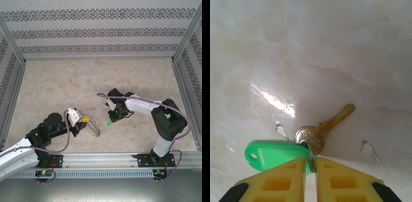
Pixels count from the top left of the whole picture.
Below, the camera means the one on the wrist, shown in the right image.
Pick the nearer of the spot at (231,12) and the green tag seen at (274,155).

spot at (231,12)

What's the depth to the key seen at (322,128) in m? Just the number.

0.094

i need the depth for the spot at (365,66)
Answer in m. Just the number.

0.081

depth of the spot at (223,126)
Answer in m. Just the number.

0.108

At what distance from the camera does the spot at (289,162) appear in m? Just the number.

0.081

